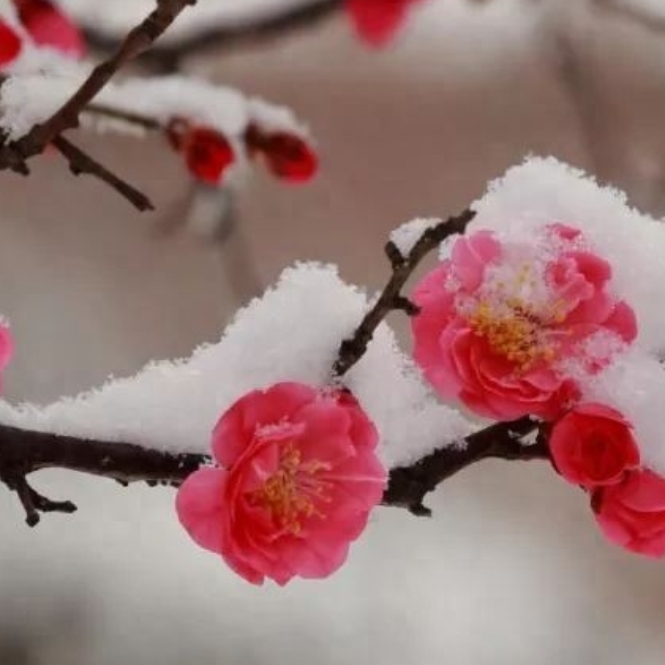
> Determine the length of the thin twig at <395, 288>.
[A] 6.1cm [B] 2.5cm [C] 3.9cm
B
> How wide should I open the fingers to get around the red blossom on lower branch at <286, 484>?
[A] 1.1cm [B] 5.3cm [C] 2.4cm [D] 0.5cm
C
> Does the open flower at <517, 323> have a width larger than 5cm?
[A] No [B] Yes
A
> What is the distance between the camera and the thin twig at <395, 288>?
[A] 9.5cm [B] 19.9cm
B
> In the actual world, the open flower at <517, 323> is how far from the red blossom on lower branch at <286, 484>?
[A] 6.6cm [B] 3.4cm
B
